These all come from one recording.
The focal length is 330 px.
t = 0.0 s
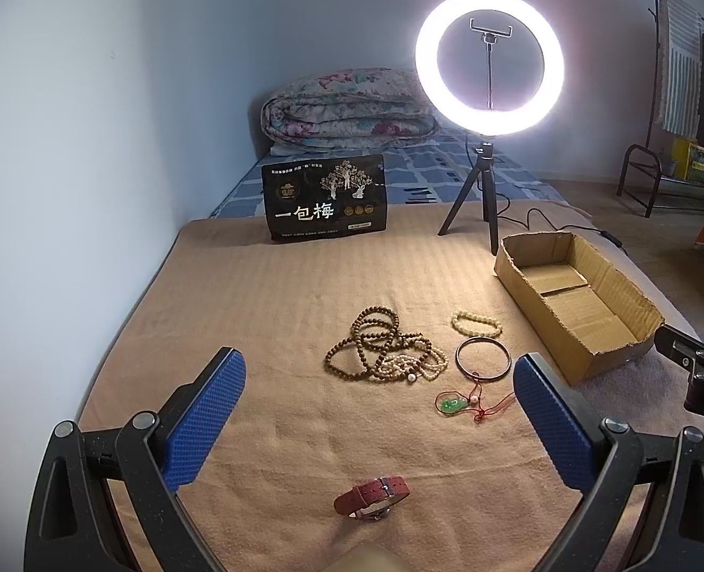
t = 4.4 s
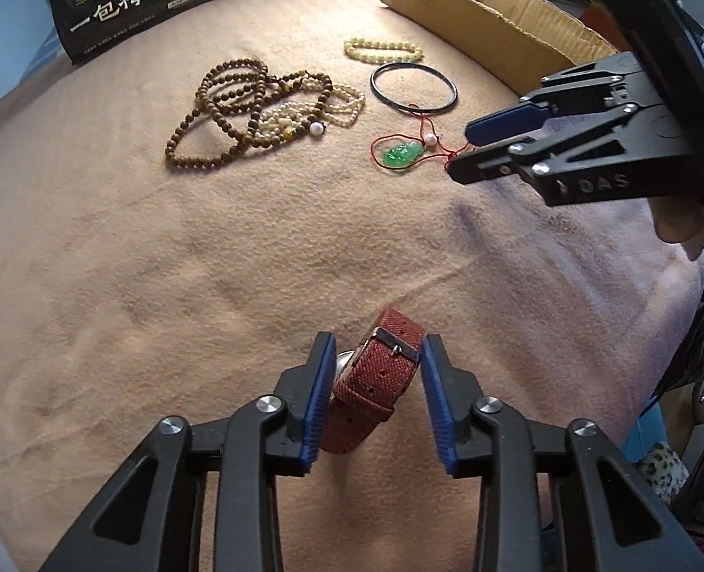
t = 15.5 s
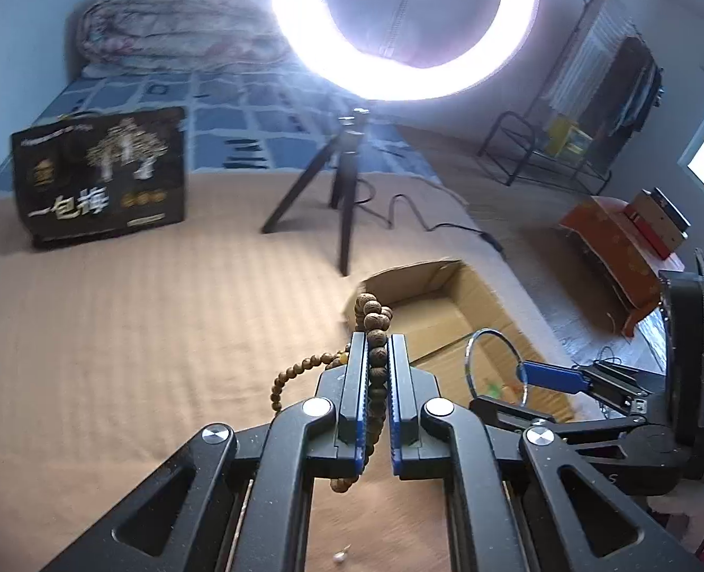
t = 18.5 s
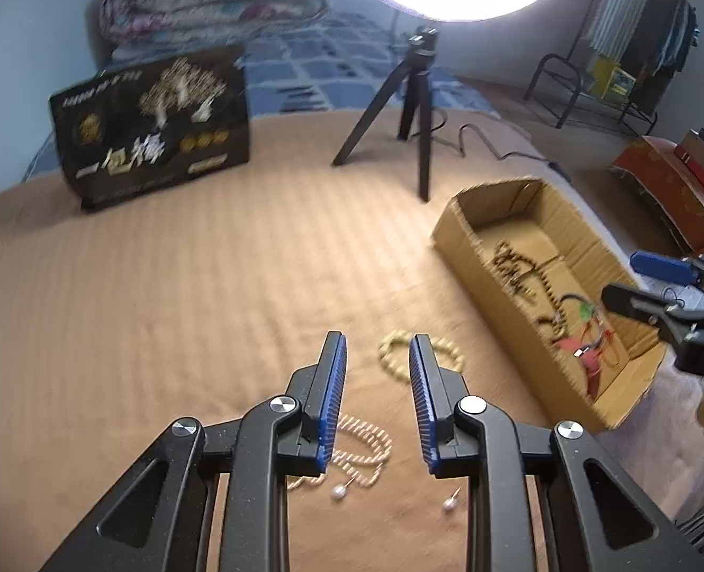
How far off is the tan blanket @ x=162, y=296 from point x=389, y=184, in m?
Straight line: 0.286 m.
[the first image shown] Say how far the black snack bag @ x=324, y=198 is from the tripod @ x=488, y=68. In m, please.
0.383 m or so.
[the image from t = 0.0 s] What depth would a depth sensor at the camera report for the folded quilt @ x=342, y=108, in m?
1.128 m, roughly.
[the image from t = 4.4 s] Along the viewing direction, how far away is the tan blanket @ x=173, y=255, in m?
Its depth is about 0.166 m.
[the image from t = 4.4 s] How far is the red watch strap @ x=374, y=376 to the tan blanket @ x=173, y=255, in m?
Roughly 0.135 m in a straight line.
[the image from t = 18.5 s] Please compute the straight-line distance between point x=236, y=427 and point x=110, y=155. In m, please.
roughly 0.347 m
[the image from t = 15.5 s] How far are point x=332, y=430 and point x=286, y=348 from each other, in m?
That's roughly 0.261 m.
